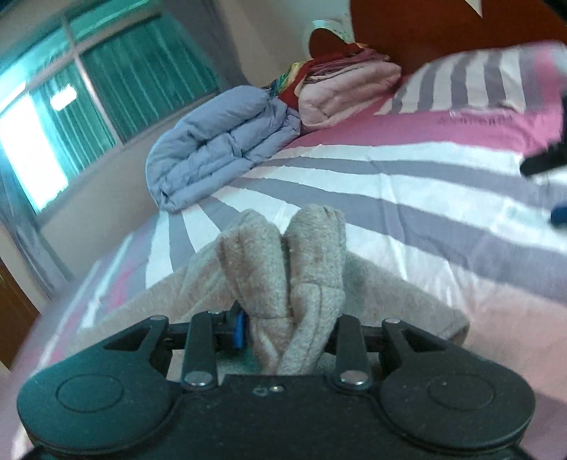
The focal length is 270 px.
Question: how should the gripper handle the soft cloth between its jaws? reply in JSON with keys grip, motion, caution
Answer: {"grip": "pinch firmly enough that the fabric doesn't slip", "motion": "lift slowly and keep it smooth", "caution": "avoid snagging or yanking the cloth"}

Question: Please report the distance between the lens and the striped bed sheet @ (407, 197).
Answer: 0.230 metres.

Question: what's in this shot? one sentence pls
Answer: A black gripper holds a bunched greyish-beige cloth over a bed with striped bedding, with folded bedding and a curtained window behind.

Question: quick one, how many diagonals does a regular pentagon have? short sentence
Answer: A regular pentagon has five diagonals.

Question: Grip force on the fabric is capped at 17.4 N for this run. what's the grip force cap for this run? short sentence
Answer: The grip force is capped at 17.4 N.

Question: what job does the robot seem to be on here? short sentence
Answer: It seems to be handling a piece of fabric on a bed, possibly to fold or tidy it.

